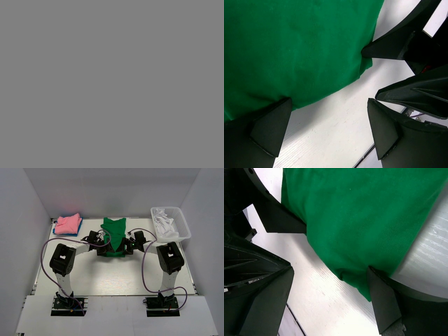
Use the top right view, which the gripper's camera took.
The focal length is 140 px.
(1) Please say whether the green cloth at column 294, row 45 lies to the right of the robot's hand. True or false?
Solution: false
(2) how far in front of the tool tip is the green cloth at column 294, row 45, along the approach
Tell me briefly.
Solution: I'd say 0.026m.
